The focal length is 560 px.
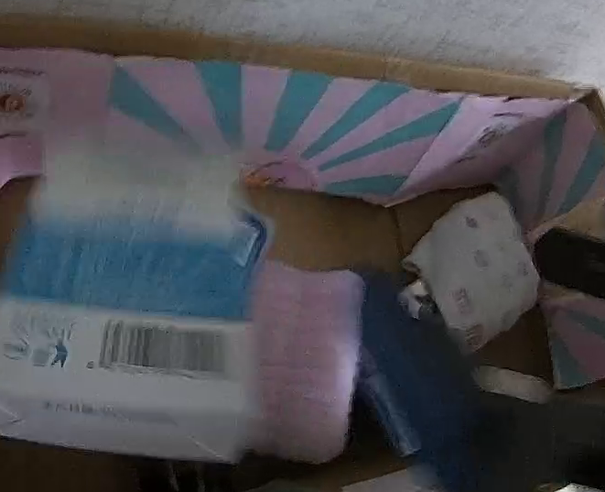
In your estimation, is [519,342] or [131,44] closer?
[131,44]

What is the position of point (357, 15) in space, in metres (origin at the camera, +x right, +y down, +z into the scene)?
(0.025, -0.088, 0.208)

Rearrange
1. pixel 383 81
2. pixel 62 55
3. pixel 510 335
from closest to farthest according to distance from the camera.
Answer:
pixel 62 55 < pixel 383 81 < pixel 510 335

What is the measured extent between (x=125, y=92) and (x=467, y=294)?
7.58 inches

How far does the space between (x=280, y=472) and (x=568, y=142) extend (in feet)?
0.74

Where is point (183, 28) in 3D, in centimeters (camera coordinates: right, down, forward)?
(-4.3, -8.1, 19.6)

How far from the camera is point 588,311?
29.0 cm

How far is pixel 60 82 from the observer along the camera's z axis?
0.615ft

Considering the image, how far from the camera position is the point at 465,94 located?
0.25m

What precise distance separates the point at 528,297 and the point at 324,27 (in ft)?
0.60

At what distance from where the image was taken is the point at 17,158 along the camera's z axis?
21.4 cm

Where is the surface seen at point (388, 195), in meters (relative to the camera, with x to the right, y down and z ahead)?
(0.048, -0.026, 0.309)

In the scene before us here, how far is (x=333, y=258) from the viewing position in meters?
0.29

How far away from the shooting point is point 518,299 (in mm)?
289

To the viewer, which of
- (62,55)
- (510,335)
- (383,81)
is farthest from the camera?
(510,335)

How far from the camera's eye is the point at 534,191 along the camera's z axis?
31.4cm

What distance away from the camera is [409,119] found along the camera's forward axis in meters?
0.26

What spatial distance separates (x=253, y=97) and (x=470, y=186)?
16.3 cm

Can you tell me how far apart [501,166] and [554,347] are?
11.1 cm

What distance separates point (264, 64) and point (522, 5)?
4.74 inches

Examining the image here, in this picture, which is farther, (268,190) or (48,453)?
(268,190)

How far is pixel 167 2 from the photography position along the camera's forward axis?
0.18 meters
